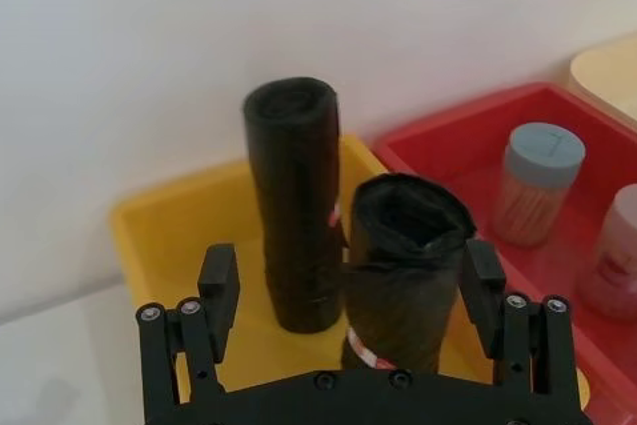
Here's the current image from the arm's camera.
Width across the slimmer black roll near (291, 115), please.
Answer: 4.1 cm
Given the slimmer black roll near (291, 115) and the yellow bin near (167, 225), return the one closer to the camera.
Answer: The slimmer black roll
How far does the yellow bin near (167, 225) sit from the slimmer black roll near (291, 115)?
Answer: 15.0 cm
